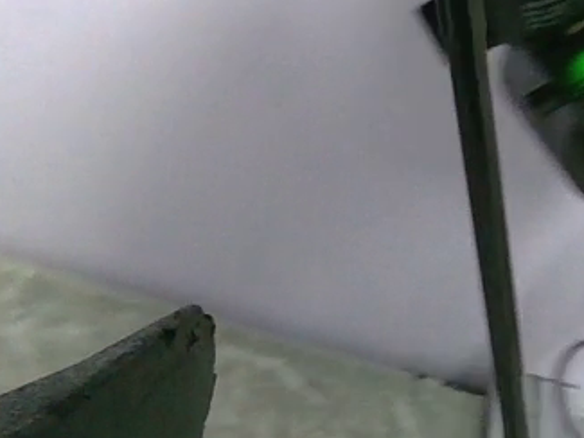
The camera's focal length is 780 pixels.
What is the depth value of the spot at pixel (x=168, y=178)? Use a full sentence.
The spot at pixel (x=168, y=178) has a depth from the camera of 31.2 in.
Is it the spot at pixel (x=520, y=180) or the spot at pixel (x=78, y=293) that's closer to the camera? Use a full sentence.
Between the spot at pixel (x=520, y=180) and the spot at pixel (x=78, y=293), the one more in the foreground is the spot at pixel (x=520, y=180).
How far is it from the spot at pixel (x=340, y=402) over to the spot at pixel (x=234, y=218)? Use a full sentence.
The spot at pixel (x=234, y=218) lies at a distance from the spot at pixel (x=340, y=402) of about 8.3 in.
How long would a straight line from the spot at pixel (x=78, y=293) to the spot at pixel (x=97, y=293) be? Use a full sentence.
The distance separating the spot at pixel (x=78, y=293) and the spot at pixel (x=97, y=293) is roughly 0.7 in.
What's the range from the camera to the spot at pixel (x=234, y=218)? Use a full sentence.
The spot at pixel (x=234, y=218) is at a depth of 31.3 in.
